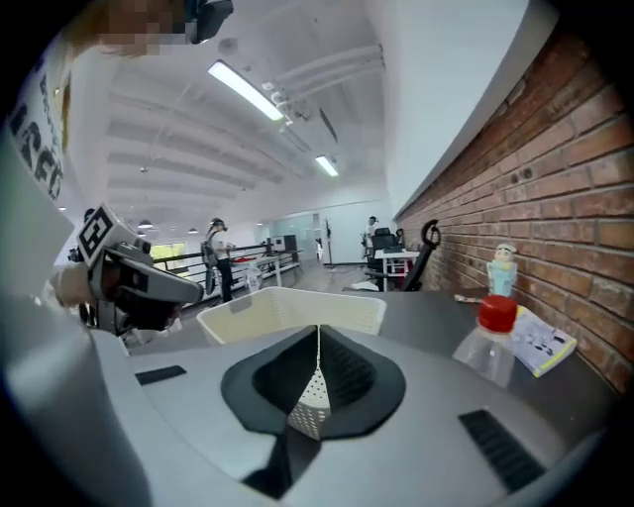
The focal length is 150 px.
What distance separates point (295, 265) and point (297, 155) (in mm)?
3745

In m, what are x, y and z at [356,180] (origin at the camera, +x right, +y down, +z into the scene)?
(1.265, -2.482, 4.751)

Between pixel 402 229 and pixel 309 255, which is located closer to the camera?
pixel 402 229

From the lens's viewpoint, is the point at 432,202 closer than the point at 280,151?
Yes

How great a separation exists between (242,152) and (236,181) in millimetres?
1601

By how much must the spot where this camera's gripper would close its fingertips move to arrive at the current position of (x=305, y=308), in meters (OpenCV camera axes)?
(-0.032, 0.106, 0.303)

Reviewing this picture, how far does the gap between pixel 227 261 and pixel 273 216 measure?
13.389 feet

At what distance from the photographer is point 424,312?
43.3cm

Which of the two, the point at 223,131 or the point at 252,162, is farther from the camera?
the point at 252,162

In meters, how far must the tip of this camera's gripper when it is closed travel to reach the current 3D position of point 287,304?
0.369

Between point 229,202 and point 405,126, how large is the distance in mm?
7049

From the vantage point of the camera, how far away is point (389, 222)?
4.528 m

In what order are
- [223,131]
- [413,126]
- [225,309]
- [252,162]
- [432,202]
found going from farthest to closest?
1. [252,162]
2. [223,131]
3. [432,202]
4. [413,126]
5. [225,309]

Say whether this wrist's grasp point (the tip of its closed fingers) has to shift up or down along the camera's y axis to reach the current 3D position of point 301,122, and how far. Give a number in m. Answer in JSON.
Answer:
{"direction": "up", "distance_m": 2.019}

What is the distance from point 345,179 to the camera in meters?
4.885

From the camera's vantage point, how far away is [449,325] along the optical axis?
1.082 ft

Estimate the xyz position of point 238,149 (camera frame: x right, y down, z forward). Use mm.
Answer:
(-2157, -2764, 3201)

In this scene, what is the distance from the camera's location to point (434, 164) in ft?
2.288

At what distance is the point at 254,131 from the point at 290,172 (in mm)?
2110

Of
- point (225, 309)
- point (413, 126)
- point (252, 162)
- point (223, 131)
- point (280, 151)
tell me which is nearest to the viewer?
point (225, 309)

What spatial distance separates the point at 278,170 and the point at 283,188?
0.875 meters

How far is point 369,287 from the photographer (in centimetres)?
210.6

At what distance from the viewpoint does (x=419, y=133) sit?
77.4 centimetres

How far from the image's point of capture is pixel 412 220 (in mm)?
2088

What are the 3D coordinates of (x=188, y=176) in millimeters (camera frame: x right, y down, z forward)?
(-4198, -2447, 3559)

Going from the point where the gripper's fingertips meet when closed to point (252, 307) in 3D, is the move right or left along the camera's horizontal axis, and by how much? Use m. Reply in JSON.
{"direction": "left", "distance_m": 0.191}

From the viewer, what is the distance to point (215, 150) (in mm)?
2978
